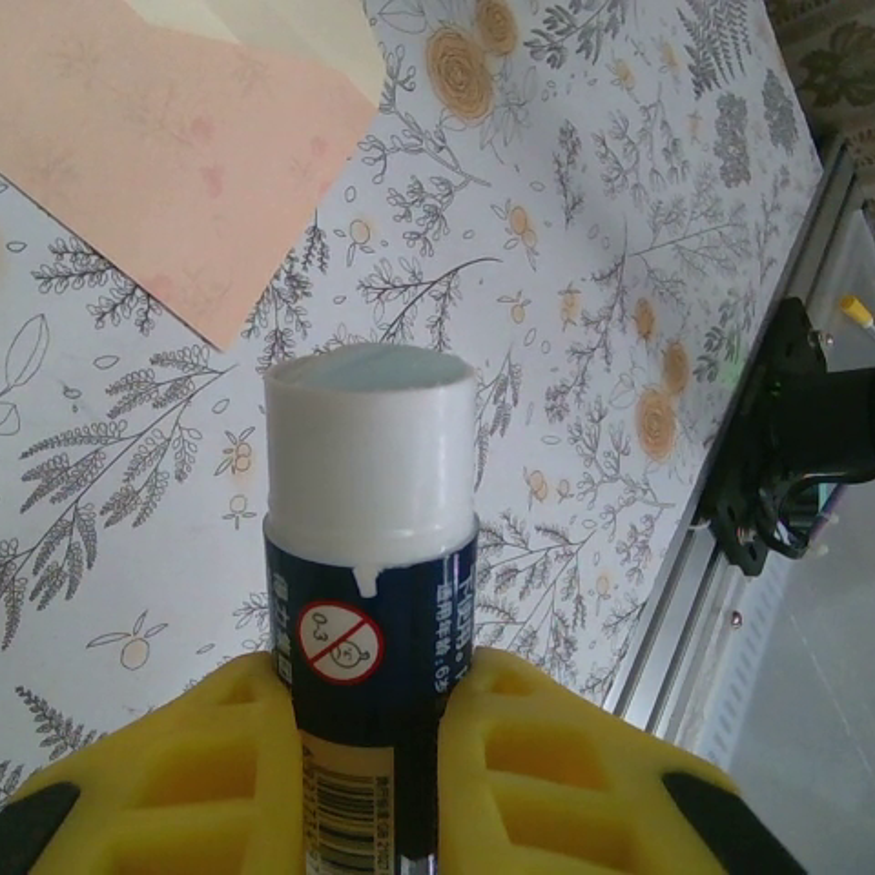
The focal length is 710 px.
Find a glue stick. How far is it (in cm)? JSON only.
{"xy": [372, 420], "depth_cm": 6.8}
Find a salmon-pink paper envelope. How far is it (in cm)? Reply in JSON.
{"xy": [186, 150], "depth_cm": 21.3}
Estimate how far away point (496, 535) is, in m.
0.293
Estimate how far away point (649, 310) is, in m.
0.380
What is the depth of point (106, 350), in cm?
19.7
